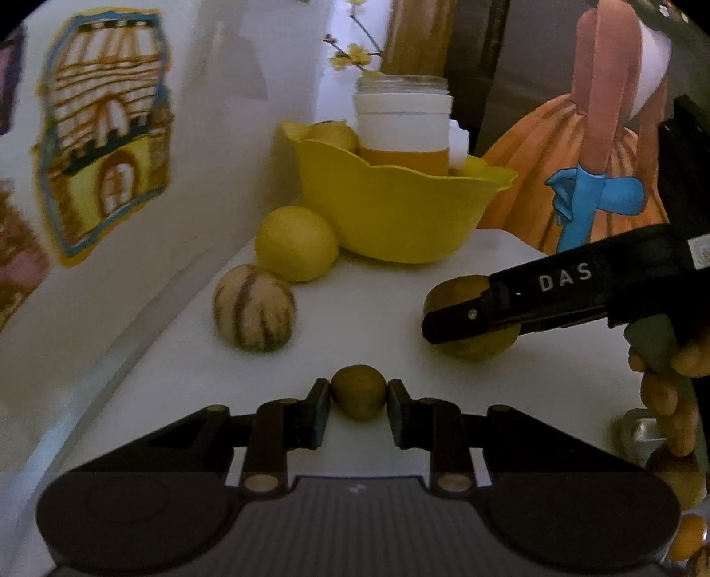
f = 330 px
camera to the point at (x=379, y=128) longer than camera to the point at (x=95, y=429)?
Yes
I need to know if the point at (x=372, y=198) is closer than 50cm to the camera.
Yes
What's the straight distance from the point at (x=168, y=90) over to the point at (x=396, y=164)? Reply in plain English.
About 17.6cm apart.
Along the viewing direction, how far away is the point at (x=168, y=90)? Reply in plain English.
Its depth is about 11.7cm.
From the camera's point of view, is the point at (x=396, y=164) or the point at (x=552, y=138) farther away? Reply in plain English.
The point at (x=552, y=138) is deeper.
